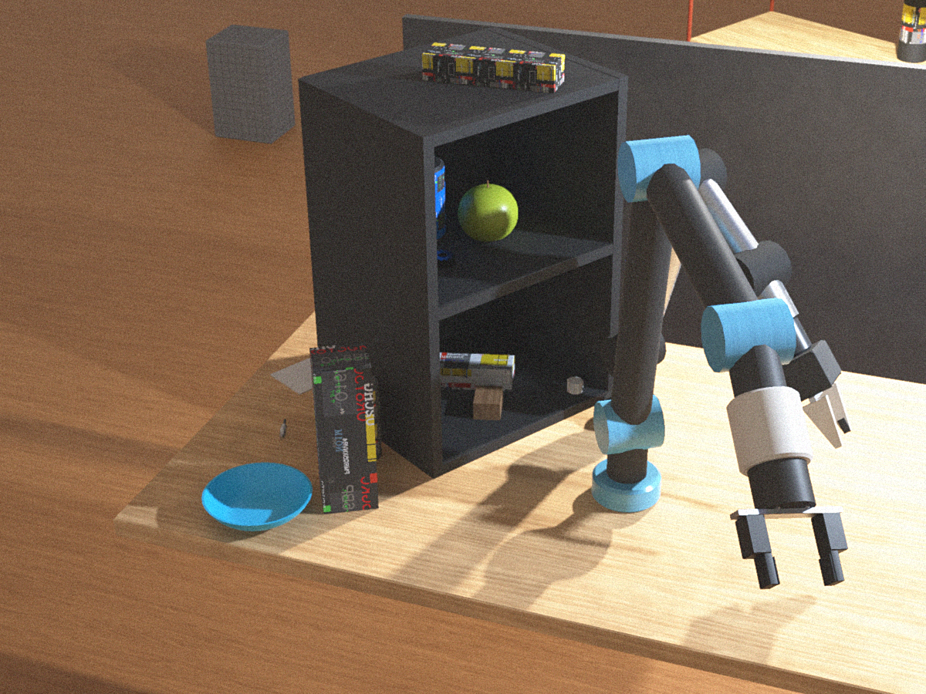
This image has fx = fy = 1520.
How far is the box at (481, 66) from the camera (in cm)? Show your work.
True size: about 18.6 cm
Endpoints: (422, 61), (564, 74)
Size in pixels = sqrt((564 - 422)^2 + (74 - 61)^2) = 143 px
Depth = focal length * true size / size in pixels = 1520 * 18.6 / 143 = 197.7 cm
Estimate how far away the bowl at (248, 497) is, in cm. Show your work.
True size: about 14.3 cm
Endpoints: (202, 503), (311, 489)
Size in pixels = sqrt((311 - 202)^2 + (503 - 489)^2) = 110 px
Depth = focal length * true size / size in pixels = 1520 * 14.3 / 110 = 197.6 cm
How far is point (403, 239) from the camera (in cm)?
193.5
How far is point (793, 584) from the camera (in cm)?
186.0
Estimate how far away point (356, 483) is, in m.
1.987
